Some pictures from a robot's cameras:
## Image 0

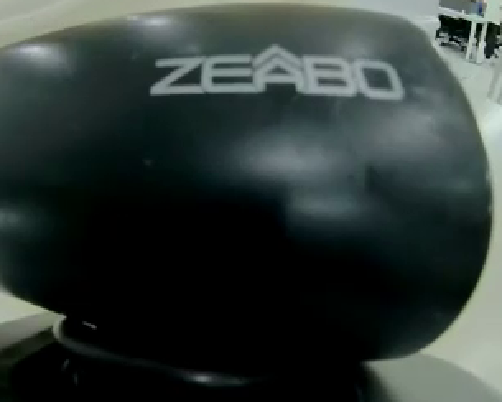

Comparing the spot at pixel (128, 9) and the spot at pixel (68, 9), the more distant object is the spot at pixel (128, 9).
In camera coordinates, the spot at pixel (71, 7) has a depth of 6 inches.
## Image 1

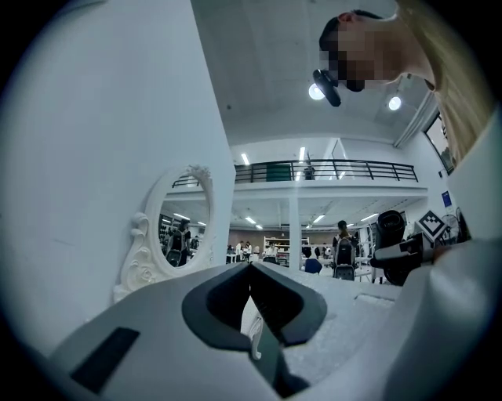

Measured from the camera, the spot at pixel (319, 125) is 139 inches away.
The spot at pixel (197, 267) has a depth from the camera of 26 inches.
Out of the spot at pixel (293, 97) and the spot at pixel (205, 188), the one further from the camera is the spot at pixel (293, 97).
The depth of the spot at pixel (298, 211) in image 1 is 112 inches.
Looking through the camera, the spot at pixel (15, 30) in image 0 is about 5 inches away.
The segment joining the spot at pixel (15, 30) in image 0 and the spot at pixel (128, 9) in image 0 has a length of 5 inches.
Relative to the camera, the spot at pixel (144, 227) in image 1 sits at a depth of 15 inches.
